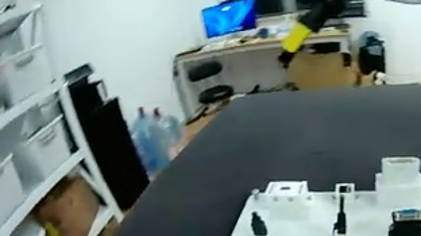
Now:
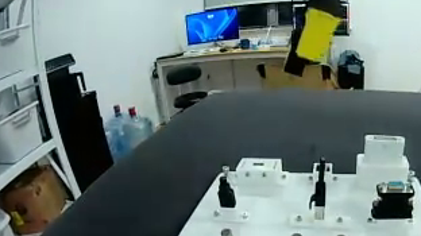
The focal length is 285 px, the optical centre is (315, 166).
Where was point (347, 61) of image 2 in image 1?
[367, 42]
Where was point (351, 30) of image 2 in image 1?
[368, 11]
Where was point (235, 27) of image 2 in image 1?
[252, 17]
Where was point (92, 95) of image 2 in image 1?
[114, 101]
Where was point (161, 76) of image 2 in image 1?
[182, 72]
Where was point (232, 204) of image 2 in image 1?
[264, 233]
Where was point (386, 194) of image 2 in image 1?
[400, 222]
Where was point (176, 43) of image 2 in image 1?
[194, 38]
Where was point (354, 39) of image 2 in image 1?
[372, 20]
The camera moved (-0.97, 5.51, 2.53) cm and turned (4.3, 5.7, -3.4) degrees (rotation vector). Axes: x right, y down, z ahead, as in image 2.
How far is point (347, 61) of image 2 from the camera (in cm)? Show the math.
Match in image 1: (367, 42)
Lens distortion: too large to triangulate
Depth by eye ≈ 270.4 cm
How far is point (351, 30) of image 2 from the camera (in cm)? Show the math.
Match in image 1: (368, 11)
Lens distortion: too large to triangulate
Depth by eye ≈ 279.2 cm
